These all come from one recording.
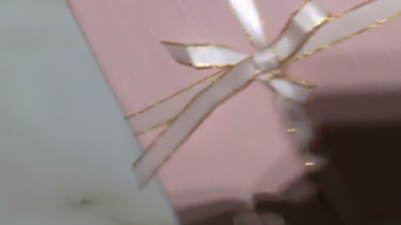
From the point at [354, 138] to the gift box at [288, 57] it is 4.0 cm.
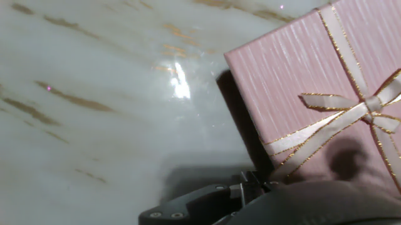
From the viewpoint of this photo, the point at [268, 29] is 26.9 cm away.
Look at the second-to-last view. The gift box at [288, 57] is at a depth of 26.8 cm.
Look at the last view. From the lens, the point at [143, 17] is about 25.9 cm away.
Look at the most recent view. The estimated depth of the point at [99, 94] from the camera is 25.2 cm.
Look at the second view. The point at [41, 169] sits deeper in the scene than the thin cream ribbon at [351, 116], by 6.0 cm.
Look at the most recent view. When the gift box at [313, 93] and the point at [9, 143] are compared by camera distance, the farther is the point at [9, 143].
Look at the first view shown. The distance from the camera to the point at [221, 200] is 29.2 cm.
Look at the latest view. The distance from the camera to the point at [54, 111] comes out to 24.8 cm.
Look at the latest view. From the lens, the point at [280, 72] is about 19.3 cm away.
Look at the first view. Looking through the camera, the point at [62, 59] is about 36.3 cm away.
